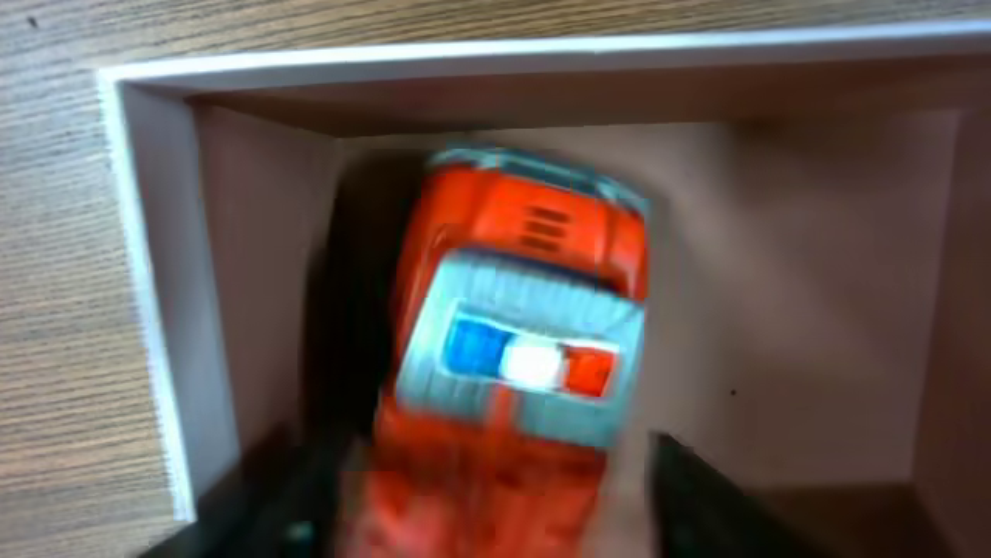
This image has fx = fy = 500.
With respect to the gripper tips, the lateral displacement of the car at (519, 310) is 0.2 inches right.
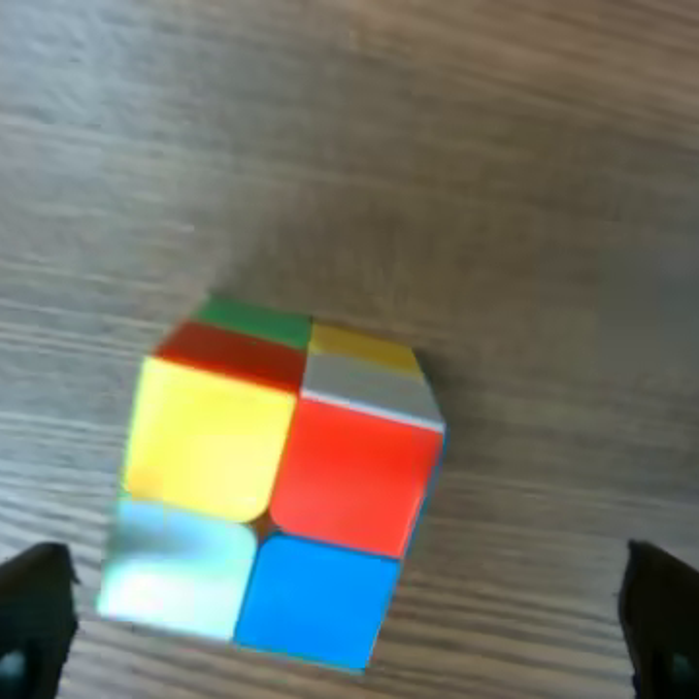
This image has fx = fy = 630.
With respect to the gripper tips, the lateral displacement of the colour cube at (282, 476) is 0.4 inches left.
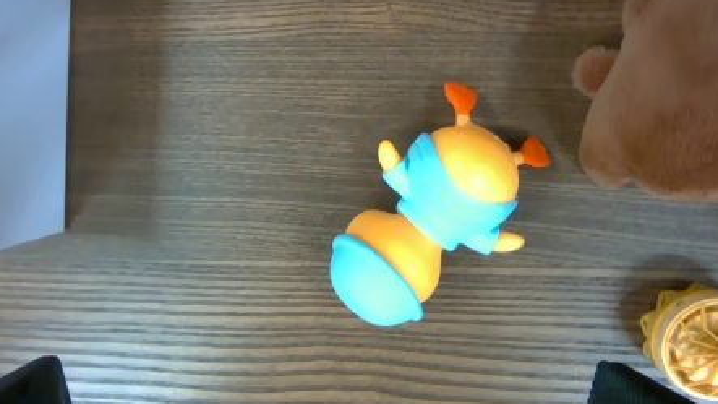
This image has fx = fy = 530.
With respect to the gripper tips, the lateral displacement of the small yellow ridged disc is 6.9 inches right.
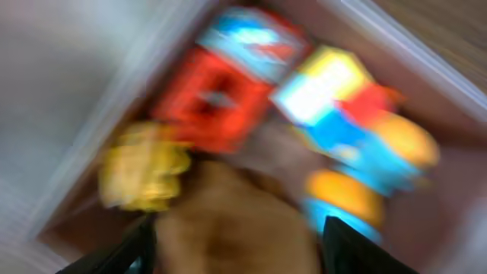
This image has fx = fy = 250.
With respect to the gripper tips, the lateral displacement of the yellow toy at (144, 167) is 2.2 inches left.
